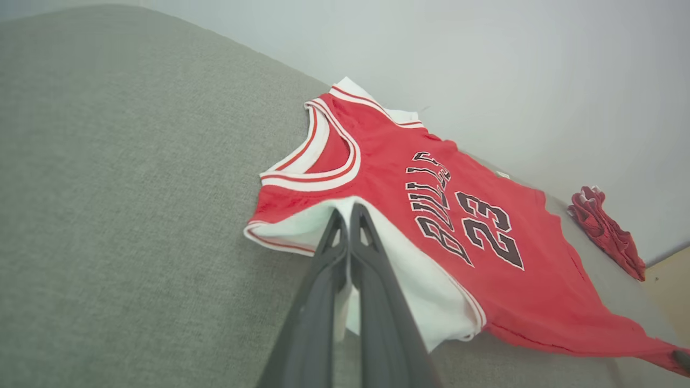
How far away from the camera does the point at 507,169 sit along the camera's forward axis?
739 mm

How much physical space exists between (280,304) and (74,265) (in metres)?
0.113

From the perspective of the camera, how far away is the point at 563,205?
0.562 meters

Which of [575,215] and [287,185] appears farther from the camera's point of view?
[575,215]

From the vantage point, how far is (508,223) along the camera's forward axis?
32.9 centimetres

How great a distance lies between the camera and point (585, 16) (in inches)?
19.63

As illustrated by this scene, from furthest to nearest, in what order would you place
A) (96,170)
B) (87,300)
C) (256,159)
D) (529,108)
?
(529,108) > (256,159) > (96,170) > (87,300)

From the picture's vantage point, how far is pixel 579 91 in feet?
1.960

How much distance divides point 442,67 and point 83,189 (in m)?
0.634

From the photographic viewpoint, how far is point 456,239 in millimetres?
265

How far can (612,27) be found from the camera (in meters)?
0.508

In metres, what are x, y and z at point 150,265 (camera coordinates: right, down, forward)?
(-0.112, 0.035, 0.149)

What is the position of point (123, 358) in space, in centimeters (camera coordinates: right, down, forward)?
(-10.8, 7.5, 12.2)

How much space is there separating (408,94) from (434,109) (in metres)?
0.075

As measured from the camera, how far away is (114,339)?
0.124m

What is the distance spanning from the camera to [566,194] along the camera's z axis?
0.795 m

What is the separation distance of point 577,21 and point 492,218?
20.70 inches

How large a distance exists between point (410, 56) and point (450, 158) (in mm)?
303

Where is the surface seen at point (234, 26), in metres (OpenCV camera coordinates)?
(-0.225, -0.365, 0.523)

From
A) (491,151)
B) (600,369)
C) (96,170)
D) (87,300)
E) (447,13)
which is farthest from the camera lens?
(491,151)

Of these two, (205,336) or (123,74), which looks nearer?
(205,336)

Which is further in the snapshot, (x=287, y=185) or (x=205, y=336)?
(x=287, y=185)

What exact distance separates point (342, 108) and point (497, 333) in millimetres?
296
